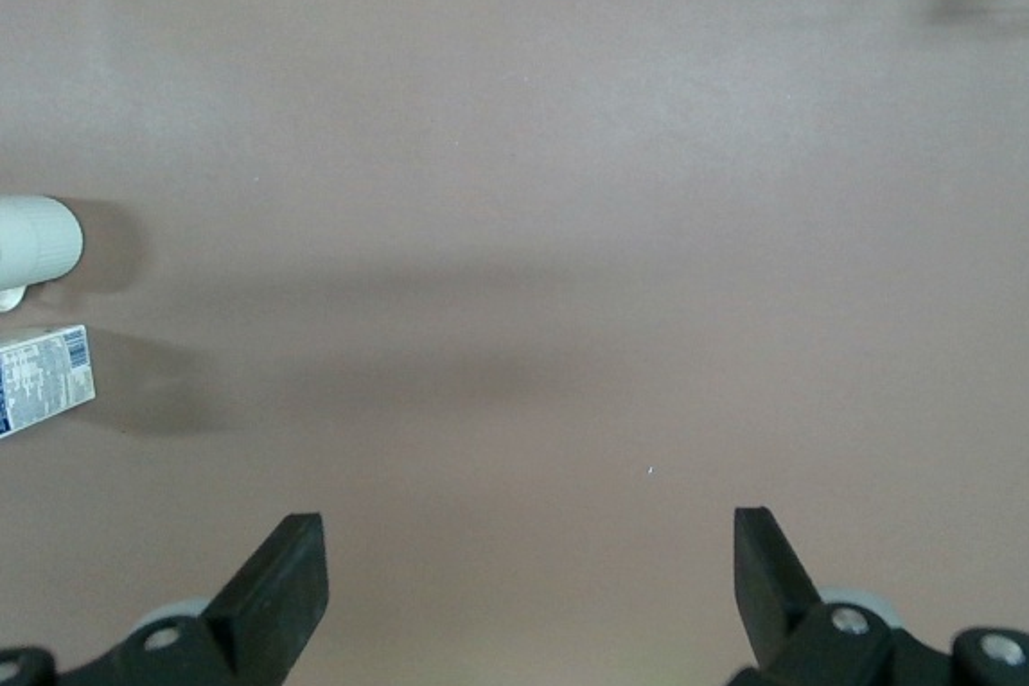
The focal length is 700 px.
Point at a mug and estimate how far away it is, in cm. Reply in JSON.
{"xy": [35, 243], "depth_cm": 56.9}
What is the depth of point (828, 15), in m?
0.58
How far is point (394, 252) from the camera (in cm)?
61.9
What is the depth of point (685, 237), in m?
0.61
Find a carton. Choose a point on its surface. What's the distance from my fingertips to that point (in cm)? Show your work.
Where the fingertips would meet: pixel (533, 519), depth ≈ 16.4 cm
Carton: pixel (45, 376), depth ≈ 58.4 cm
Forward = object depth - fingertip depth = 58.4 - 16.4 = 42.0 cm
Right of the fingertips ≈ -44.2 cm
Down from the fingertips ≈ 3.3 cm
Distance = sqrt(forward^2 + right^2 + down^2) = sqrt(42.0^2 + (-44.2)^2 + 3.3^2) = 61.1 cm
